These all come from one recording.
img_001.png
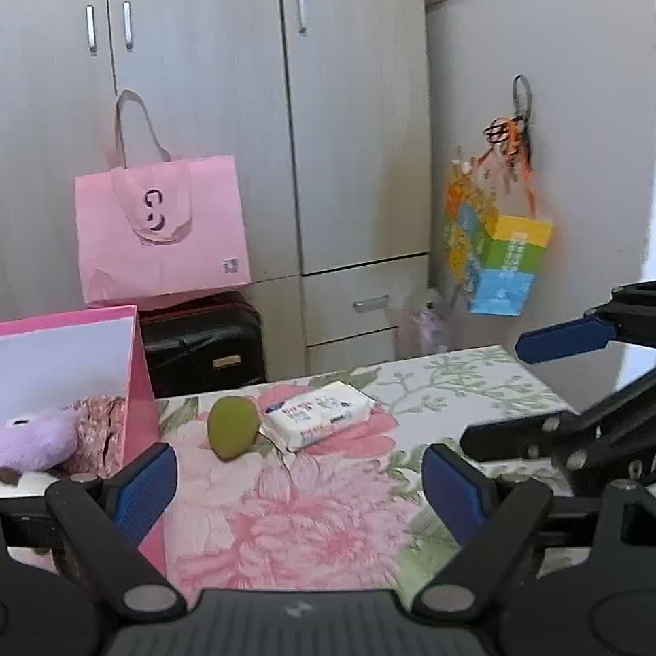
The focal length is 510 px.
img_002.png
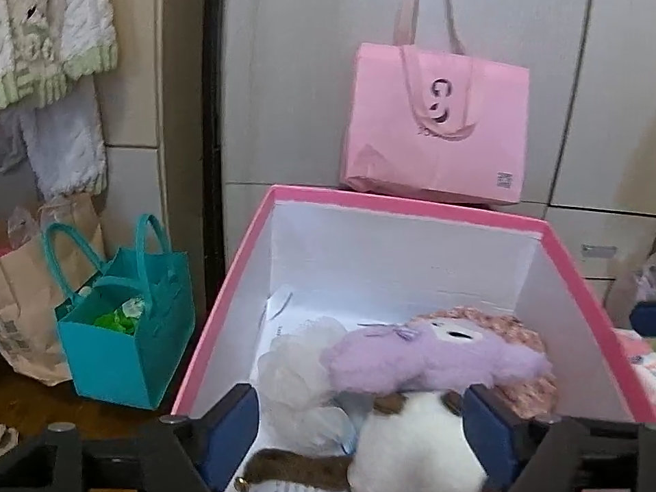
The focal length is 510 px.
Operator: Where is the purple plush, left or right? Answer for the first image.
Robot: left
